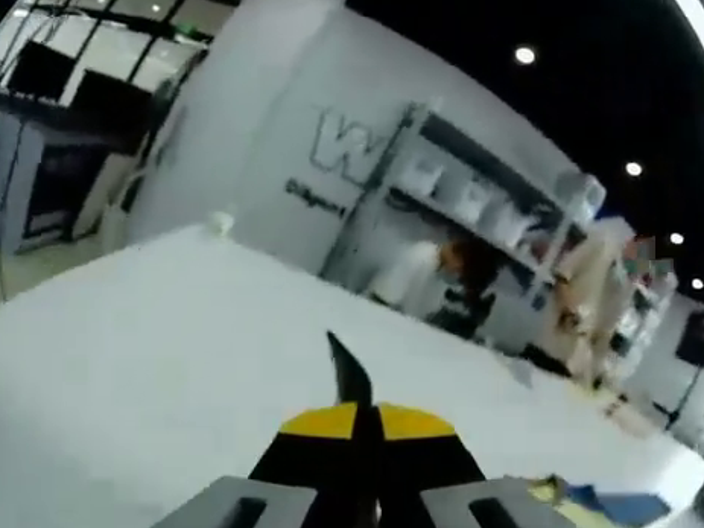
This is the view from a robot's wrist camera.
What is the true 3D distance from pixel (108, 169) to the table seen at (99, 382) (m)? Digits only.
2.132
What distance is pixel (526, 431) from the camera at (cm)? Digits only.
52.9
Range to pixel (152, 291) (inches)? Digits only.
16.2
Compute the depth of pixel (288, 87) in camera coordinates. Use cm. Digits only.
224.3
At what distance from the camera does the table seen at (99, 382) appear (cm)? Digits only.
21.2
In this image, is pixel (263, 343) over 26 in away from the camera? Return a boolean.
False
